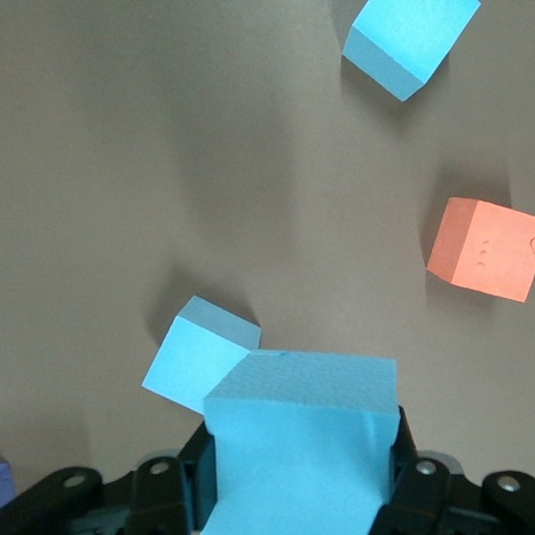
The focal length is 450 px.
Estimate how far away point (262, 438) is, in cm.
13.1
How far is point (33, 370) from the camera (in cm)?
35.7
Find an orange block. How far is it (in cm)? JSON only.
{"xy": [489, 245], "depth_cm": 31.5}
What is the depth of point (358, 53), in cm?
31.1
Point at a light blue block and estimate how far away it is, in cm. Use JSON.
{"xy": [207, 340], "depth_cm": 30.7}
